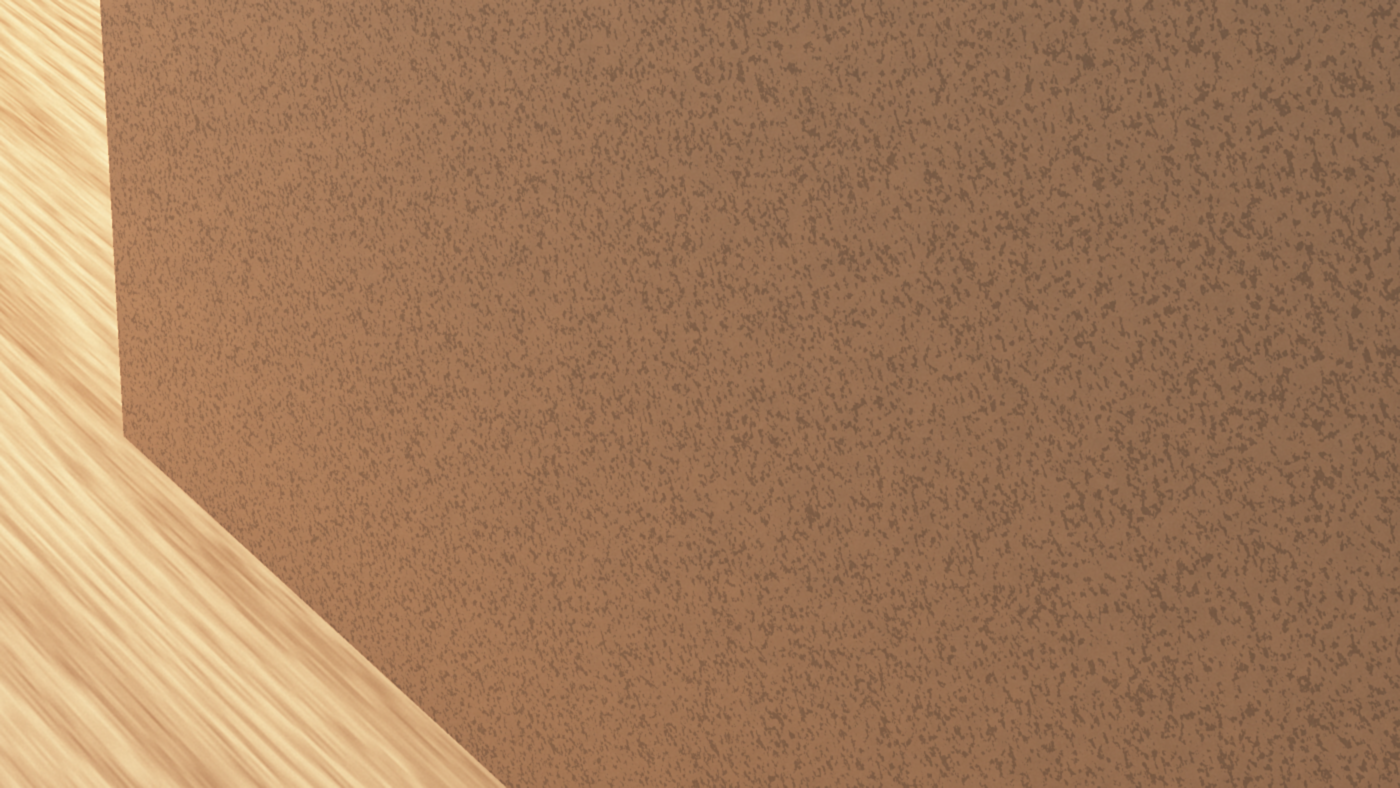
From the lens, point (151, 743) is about 16.7 inches away.
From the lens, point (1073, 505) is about 11.8 inches away.
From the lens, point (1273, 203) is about 10.5 inches away.
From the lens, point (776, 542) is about 13.7 inches away.
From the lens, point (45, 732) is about 16.8 inches away.
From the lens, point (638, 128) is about 13.8 inches away.
